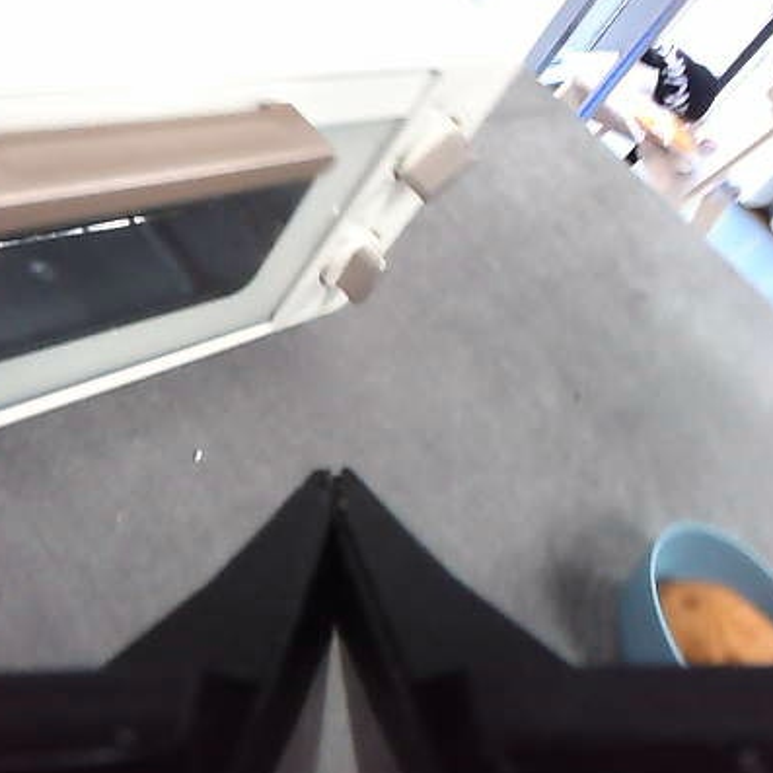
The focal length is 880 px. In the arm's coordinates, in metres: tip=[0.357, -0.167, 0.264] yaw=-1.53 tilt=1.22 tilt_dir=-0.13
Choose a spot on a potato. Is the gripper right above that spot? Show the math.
Potato: pixel (727, 625)
Where the gripper would land: below the picture
Offset right in the picture: about 0.299 m
Offset up in the picture: about 0.149 m
Picture right, in the arm's axes = (cos(yaw), sin(yaw)) = (cos(-1.53), sin(-1.53)) = (0.041, -0.999)
Picture up, in the arm's axes = (-sin(yaw), cos(yaw)) = (0.999, 0.041)
Move = offset right * picture right + offset up * picture up = 0.299 * (0.041, -0.999) + 0.149 * (0.999, 0.041) = (0.161, -0.293) m
Goal = tip + move = (0.357, -0.167) + (0.161, -0.293) = (0.518, -0.460) m
Length of the move = sqrt(0.161^2 + (-0.293)^2) = 0.334 m
Lined up (within 0.02 m)? 0.334 >= 0.02, so no
